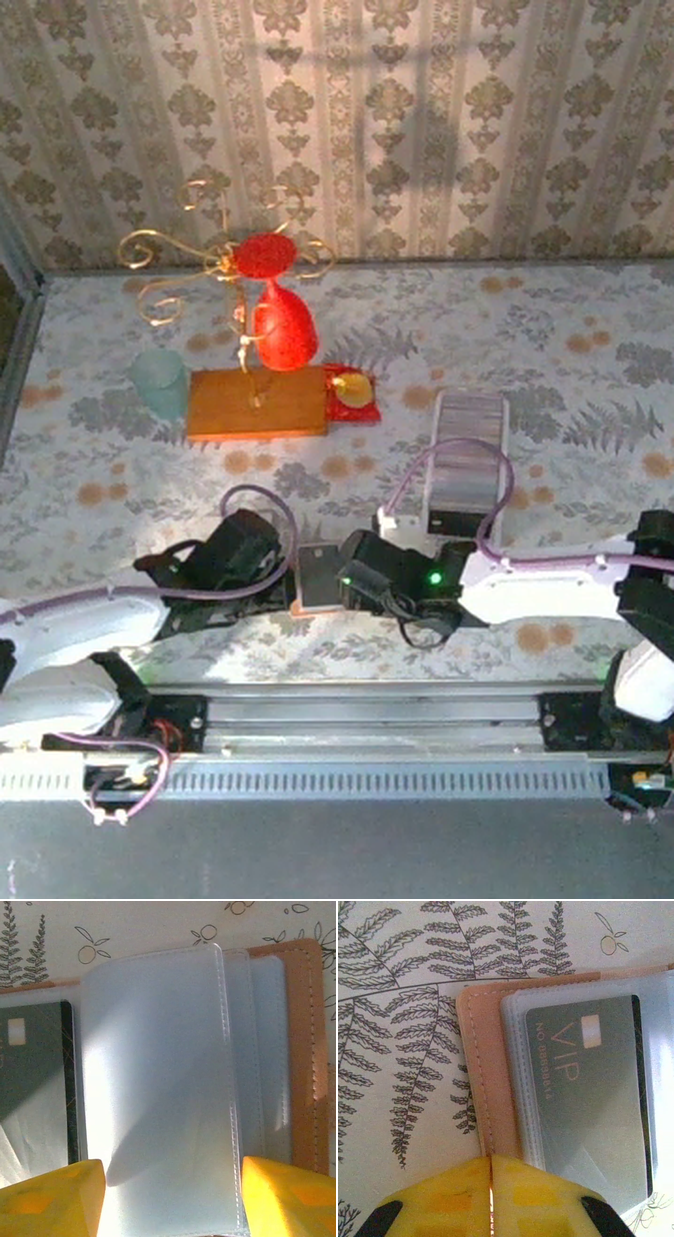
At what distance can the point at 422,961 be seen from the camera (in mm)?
81

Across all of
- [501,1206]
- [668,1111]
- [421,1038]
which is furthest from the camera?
[668,1111]

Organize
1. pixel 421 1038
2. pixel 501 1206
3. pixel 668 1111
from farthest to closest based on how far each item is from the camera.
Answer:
pixel 668 1111, pixel 421 1038, pixel 501 1206

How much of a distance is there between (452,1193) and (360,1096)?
0.04 m

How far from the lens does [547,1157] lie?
0.304ft

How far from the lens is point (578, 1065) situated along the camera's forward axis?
9.4cm

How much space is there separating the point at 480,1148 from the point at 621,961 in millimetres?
96

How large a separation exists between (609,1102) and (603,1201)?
4.6 centimetres

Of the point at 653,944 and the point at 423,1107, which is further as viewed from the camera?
the point at 653,944

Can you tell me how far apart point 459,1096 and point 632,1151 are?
73 mm

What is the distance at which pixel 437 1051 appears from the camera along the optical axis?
0.277 ft

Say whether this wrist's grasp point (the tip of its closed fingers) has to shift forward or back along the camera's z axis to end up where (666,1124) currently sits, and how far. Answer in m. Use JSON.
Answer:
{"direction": "forward", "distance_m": 0.028}

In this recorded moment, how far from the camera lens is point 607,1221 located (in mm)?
56

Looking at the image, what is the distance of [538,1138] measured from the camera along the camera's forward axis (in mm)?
91

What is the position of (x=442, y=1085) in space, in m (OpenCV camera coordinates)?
(-0.020, 0.005, 0.086)

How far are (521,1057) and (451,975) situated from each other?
0.03 metres

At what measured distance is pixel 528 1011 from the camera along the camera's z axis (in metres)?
0.08

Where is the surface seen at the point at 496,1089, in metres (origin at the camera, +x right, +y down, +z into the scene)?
(-0.003, 0.007, 0.088)

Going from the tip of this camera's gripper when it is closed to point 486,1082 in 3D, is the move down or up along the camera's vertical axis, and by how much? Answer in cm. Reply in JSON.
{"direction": "up", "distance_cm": 3.0}

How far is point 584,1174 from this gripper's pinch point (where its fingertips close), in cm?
3.5

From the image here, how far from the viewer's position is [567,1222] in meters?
0.06

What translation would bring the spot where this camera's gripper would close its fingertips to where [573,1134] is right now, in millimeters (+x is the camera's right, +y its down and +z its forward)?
(28, -12, 3)

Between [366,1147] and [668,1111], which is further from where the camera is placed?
[668,1111]

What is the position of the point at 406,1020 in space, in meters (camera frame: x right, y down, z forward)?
(-0.030, -0.014, 0.080)

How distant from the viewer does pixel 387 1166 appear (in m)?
0.08

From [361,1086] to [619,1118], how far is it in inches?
3.56
